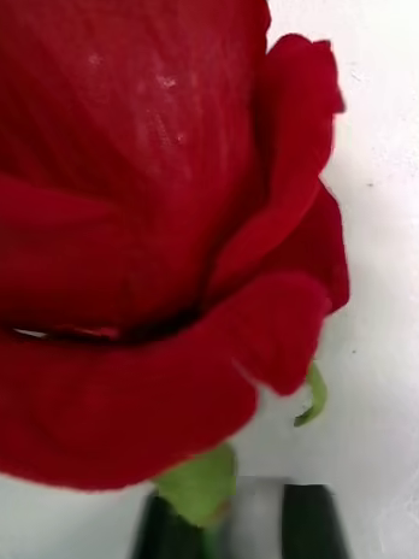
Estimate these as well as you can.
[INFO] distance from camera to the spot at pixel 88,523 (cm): 10.8
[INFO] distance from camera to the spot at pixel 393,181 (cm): 10.3
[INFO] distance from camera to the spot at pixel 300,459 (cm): 10.5
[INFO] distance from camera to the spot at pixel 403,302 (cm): 10.3
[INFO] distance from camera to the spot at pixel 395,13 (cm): 10.2
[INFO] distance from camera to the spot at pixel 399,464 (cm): 10.4
